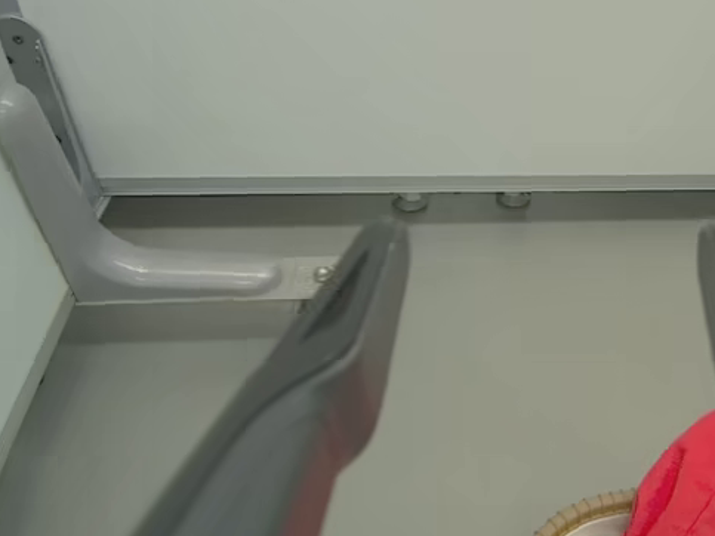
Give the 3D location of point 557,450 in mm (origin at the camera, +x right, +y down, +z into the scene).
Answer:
(160, 147, 569)

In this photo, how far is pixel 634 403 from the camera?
1.929ft

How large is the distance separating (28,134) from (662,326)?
52.9 cm

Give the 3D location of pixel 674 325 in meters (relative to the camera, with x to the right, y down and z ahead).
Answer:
(0.297, 0.056, 0.640)

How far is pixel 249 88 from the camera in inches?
24.96

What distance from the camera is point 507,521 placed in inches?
21.13

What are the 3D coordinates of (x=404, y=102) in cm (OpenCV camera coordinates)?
(4.2, -14.7, 63.5)

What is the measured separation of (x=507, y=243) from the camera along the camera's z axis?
73.6cm

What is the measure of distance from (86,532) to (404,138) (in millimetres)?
392

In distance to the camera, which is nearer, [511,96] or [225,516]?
[225,516]

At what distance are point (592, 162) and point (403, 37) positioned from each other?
0.226 m

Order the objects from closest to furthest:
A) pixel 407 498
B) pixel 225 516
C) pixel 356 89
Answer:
pixel 225 516 → pixel 407 498 → pixel 356 89

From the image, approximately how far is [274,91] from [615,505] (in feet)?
1.420

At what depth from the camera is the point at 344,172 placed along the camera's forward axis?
0.696m

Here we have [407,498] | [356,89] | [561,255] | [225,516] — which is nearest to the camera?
[225,516]

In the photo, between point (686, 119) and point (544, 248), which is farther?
point (544, 248)

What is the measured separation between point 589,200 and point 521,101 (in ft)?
0.655

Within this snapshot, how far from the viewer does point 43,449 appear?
623 mm

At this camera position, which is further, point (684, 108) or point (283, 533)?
point (684, 108)

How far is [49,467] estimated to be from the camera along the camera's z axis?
612mm

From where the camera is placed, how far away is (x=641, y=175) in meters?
0.679

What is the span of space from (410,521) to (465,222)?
1.074 ft

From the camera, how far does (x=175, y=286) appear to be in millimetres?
610
